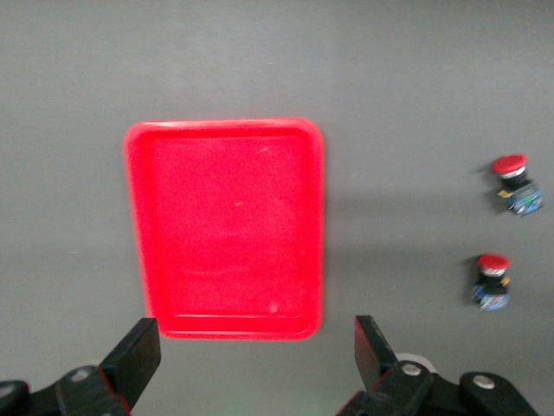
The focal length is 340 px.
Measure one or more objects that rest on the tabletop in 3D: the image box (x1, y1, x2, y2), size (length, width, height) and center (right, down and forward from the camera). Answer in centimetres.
small bottle with red cap: [493, 154, 543, 217]; [8.4, 4.5, 3.5]; [31.8, -3.2, 44.7] cm
small bottle with red cap: [473, 253, 511, 311]; [8.1, 4.6, 3.3]; [31.2, 10.7, 48.5] cm

